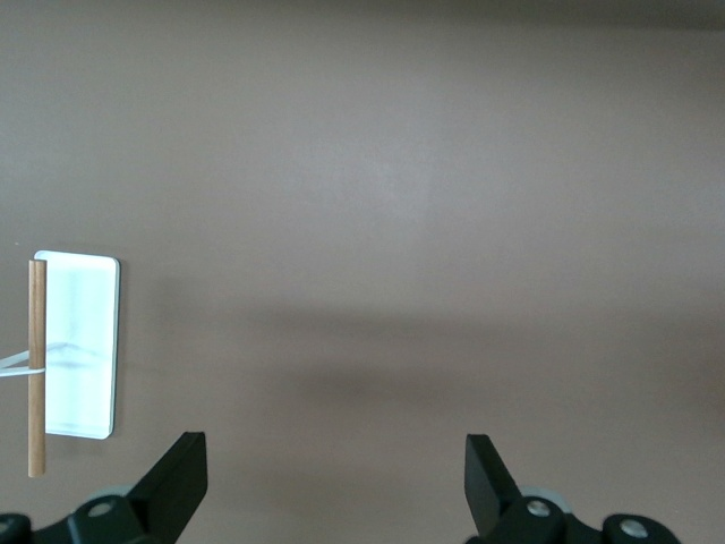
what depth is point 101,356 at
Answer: Somewhere near 569 mm.
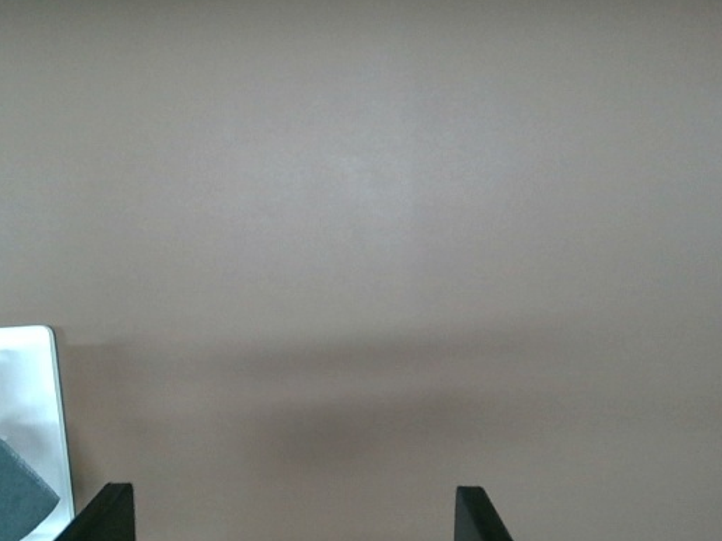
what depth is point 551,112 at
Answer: Somewhere near 535 mm.
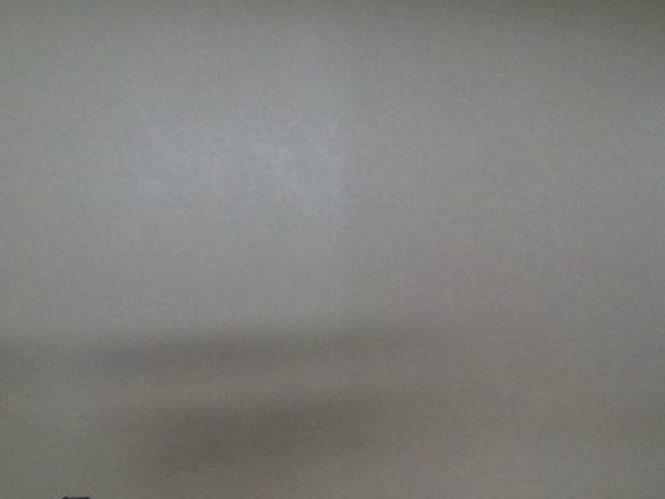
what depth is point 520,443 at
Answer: Somewhere near 571 mm.
